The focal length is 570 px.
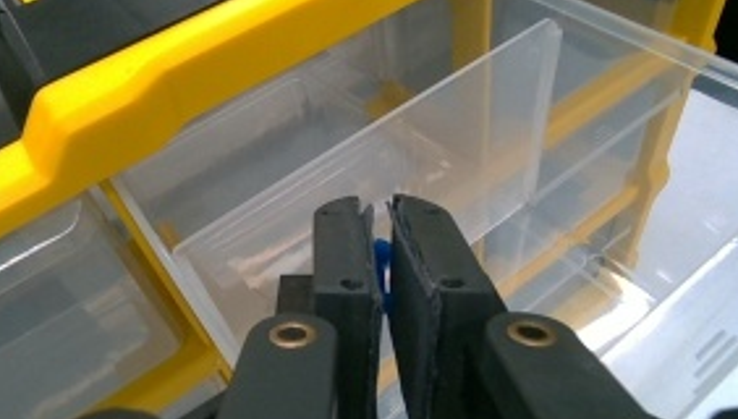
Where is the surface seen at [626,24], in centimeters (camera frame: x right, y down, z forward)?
(6.0, -4.3, 13.9)

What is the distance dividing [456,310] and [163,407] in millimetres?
138

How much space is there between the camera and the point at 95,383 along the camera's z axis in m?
0.16

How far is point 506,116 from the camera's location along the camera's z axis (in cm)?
16.2

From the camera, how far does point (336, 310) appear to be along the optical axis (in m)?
0.08

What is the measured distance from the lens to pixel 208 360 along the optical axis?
17.9 cm

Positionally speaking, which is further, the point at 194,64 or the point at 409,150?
the point at 409,150

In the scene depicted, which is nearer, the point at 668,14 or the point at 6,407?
the point at 6,407

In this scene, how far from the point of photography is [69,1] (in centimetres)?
14.2

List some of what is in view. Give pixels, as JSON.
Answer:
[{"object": "open clear drawer", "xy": [600, 161]}]

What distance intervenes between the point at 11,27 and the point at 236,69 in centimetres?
6.3

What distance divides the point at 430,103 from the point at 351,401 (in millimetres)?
80

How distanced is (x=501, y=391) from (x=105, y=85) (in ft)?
0.31

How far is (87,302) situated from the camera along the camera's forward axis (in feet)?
0.47

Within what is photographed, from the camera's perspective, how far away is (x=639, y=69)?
142 millimetres

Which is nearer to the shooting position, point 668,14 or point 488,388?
point 488,388

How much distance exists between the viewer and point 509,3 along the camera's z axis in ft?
0.54

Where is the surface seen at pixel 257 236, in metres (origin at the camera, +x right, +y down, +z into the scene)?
(-0.025, 0.006, 0.126)
